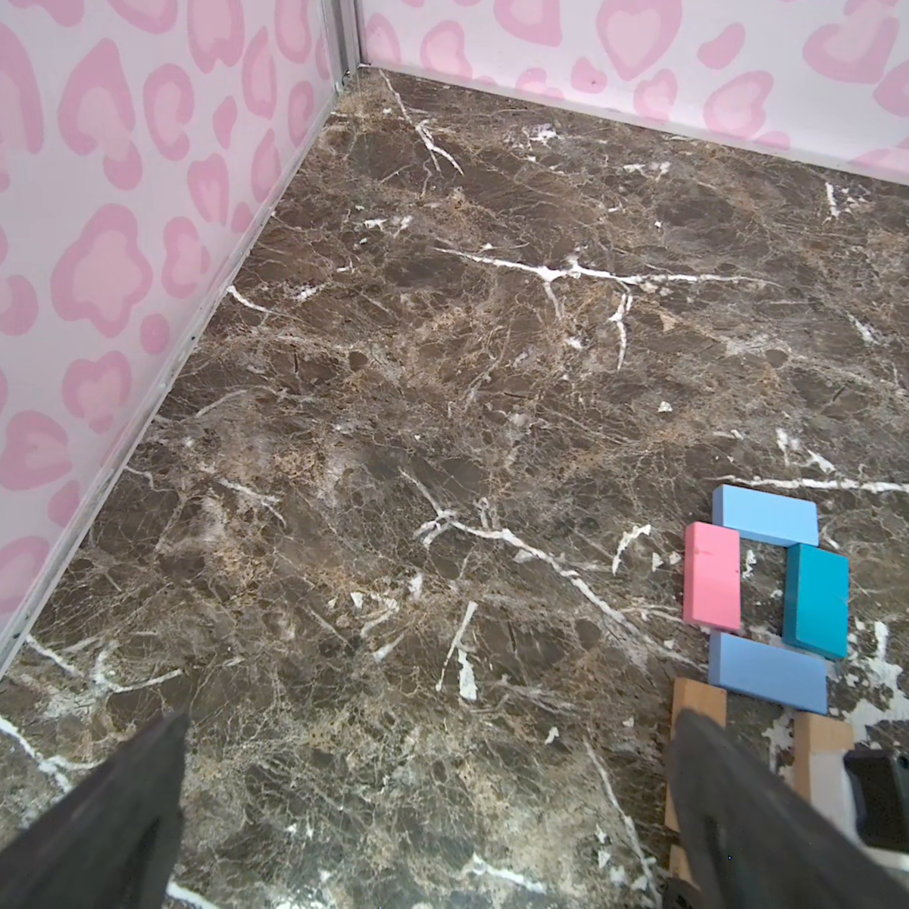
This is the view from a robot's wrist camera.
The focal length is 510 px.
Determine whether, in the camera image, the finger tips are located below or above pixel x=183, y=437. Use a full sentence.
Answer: In the camera image, the finger tips are below pixel x=183, y=437.
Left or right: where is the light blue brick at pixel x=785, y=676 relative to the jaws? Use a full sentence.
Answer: In this image, the light blue brick at pixel x=785, y=676 sits on the gripper's right.
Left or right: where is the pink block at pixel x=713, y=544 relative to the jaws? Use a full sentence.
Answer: In this image, the pink block at pixel x=713, y=544 sits on the gripper's right.
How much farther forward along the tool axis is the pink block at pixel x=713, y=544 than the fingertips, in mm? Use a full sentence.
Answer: The forward offset of the pink block at pixel x=713, y=544 from the gripper's fingertips along the approach axis is 207 millimeters.
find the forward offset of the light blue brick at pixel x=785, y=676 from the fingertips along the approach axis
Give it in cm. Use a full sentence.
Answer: The forward distance from the fingertips along the gripper's pointing direction to the light blue brick at pixel x=785, y=676 is 14.9 centimeters.
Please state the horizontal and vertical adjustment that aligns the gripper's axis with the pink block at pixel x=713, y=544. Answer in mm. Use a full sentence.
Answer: To center the pink block at pixel x=713, y=544 on the tool axis, the gripper moves 186 millimeters to the right and 110 millimeters down.
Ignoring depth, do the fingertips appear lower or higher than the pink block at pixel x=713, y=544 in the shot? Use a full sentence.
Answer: In the shot, the fingertips appear lower than the pink block at pixel x=713, y=544.
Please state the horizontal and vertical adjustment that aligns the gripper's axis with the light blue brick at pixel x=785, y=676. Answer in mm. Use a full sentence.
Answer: To center the light blue brick at pixel x=785, y=676 on the tool axis, the gripper moves 211 millimeters to the right and 157 millimeters down.
